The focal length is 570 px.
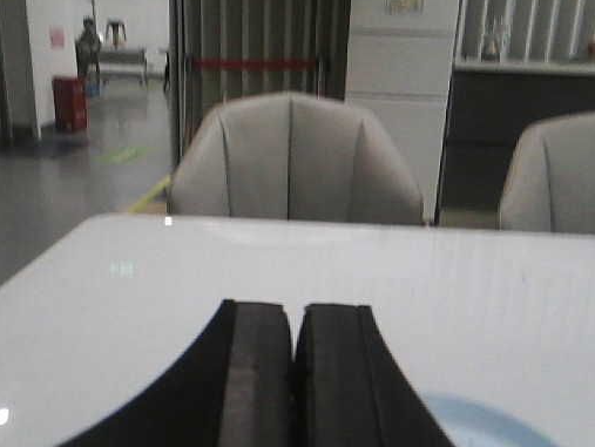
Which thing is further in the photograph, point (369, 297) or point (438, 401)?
point (369, 297)

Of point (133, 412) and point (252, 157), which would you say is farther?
point (252, 157)

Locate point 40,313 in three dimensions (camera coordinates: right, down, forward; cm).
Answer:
(-26.2, 9.2, 59.3)

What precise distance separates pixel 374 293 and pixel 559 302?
0.694ft

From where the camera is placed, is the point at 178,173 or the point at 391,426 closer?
the point at 391,426

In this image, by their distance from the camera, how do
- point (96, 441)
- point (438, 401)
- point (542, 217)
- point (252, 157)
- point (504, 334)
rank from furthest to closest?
point (252, 157) → point (542, 217) → point (504, 334) → point (438, 401) → point (96, 441)

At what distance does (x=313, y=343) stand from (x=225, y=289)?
579 mm

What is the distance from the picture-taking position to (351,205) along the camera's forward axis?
46.21 inches

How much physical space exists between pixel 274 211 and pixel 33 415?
798 millimetres

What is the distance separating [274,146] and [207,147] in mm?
148

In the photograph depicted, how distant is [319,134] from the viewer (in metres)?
1.195

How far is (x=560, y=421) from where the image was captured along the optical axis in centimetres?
45.5

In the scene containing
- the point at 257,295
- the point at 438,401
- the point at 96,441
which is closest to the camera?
the point at 96,441

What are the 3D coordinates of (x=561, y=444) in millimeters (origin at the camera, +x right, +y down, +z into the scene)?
(194, 162, 429)

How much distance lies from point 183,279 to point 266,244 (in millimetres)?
165

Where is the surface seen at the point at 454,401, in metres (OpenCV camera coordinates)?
(0.127, 0.144, 0.470)

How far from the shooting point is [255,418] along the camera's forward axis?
8.1 cm

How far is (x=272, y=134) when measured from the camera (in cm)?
119.7

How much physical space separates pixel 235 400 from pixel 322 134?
1.130 metres

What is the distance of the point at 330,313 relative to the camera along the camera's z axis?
11.1 centimetres

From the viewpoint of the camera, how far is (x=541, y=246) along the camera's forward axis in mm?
855

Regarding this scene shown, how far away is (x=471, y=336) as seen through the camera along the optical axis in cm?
58.2

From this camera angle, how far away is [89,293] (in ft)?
2.112
